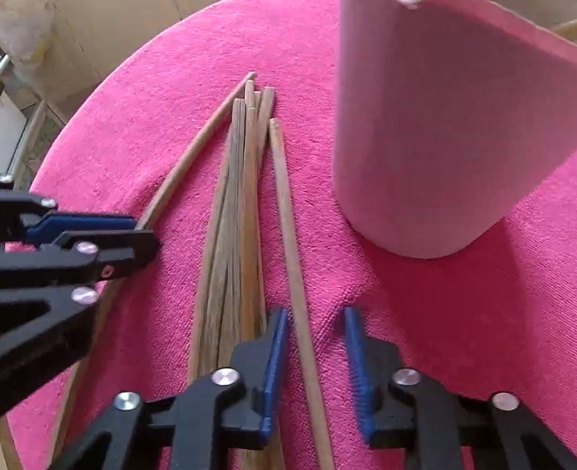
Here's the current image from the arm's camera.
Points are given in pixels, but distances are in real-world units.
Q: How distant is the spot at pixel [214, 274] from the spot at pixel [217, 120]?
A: 81 mm
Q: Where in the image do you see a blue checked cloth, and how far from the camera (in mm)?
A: no blue checked cloth visible
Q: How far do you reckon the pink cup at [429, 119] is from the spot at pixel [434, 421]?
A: 68 mm
